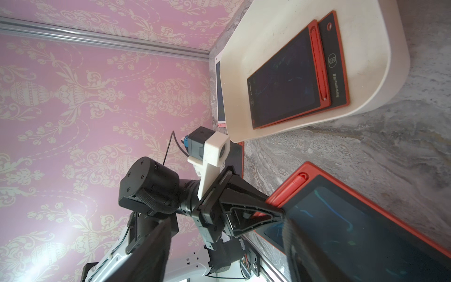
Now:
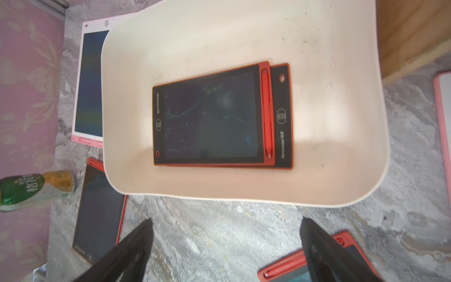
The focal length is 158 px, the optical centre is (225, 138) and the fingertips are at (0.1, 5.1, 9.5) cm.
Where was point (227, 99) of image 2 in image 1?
[288, 66]
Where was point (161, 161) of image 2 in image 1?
[256, 126]
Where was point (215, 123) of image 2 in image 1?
[283, 87]
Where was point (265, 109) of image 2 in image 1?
[316, 60]
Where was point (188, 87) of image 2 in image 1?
[265, 69]
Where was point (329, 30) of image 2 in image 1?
out of view
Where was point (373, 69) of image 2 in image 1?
out of view
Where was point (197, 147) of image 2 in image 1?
[274, 109]
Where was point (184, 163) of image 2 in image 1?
[268, 123]
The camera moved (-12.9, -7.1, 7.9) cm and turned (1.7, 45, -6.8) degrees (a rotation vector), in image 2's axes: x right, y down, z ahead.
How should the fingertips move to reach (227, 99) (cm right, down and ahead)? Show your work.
Match in image 1: (288, 66)
Lens distortion: small
Corrected for the turn = (288, 66) rotated by (-1.7, -45, 6.8) degrees = (166, 72)
Shift in x = 166 - 227 = -61 px
Pixels from centre = 166 - 225 = -59 px
Depth = (focal length × move right - pixels from centre × move ahead) / shift = (158 × (-12.9) - (-59) × 7.9) / (-61) = (-2038.2 - (-466.1)) / (-61) = -1572.1 / (-61) = 25.8 cm
Right of the camera ≈ 0.3 cm
Down from the camera ≈ -5.9 cm
Offset = (right, down, depth) - fingertips = (0.3, -5.9, 25.8) - (0.1, 5.1, 9.5) = (0.2, -11.0, 16.3) cm
Between the fingers? no
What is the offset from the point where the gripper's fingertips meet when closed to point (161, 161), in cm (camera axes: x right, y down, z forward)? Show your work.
Match in image 1: (256, 126)
Lens distortion: small
Corrected for the turn = (256, 126) rotated by (-1.7, -45, 6.8) degrees = (121, 125)
Shift in x = 121 - 161 = -40 px
Pixels from centre = 121 - 225 = -104 px
Depth = (focal length × move right - pixels from centre × move ahead) / shift = (158 × (-12.9) - (-104) × 7.9) / (-40) = (-2038.2 - (-821.6)) / (-40) = -1216.6 / (-40) = 30.4 cm
Right of the camera ≈ -12.4 cm
Down from the camera ≈ 4.2 cm
Offset = (right, down, depth) - fingertips = (-12.4, 4.2, 30.4) - (0.1, 5.1, 9.5) = (-12.5, -0.9, 20.9) cm
Between the fingers? no
